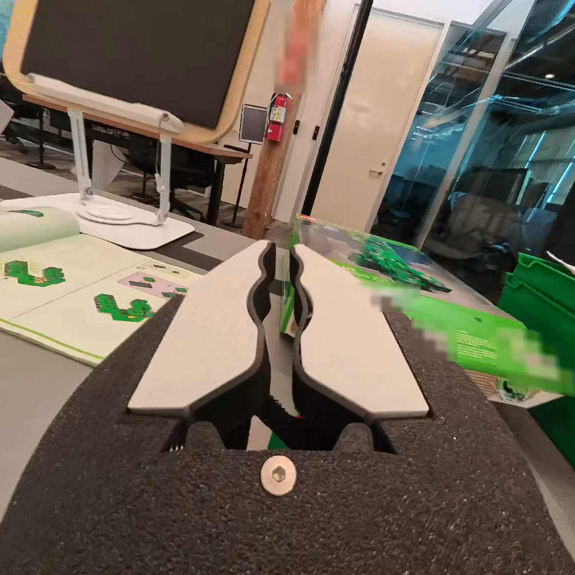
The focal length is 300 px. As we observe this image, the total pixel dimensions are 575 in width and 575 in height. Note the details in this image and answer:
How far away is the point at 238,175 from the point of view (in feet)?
12.703

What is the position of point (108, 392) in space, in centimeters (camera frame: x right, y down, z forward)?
(-4.0, 2.3, 6.7)

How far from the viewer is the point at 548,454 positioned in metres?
0.257

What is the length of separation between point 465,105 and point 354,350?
14.118ft

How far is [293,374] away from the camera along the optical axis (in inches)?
2.95

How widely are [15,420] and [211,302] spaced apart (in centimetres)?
15.6

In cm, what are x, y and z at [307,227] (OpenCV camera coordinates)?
(2.7, -8.8, 42.2)

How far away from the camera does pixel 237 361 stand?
7.4cm

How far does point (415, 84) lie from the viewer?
3099mm

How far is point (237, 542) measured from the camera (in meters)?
0.045

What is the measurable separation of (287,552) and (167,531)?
1.7 centimetres

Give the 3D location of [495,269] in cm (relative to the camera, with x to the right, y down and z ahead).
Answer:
(199.3, -18.7, 291.4)

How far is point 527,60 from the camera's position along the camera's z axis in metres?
3.331

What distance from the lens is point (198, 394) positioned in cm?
6.7

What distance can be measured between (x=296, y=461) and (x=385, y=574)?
0.70 inches

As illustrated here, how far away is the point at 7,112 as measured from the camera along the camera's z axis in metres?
2.476

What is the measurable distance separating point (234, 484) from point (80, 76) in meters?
0.516

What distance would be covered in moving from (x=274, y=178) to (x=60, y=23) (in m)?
2.128
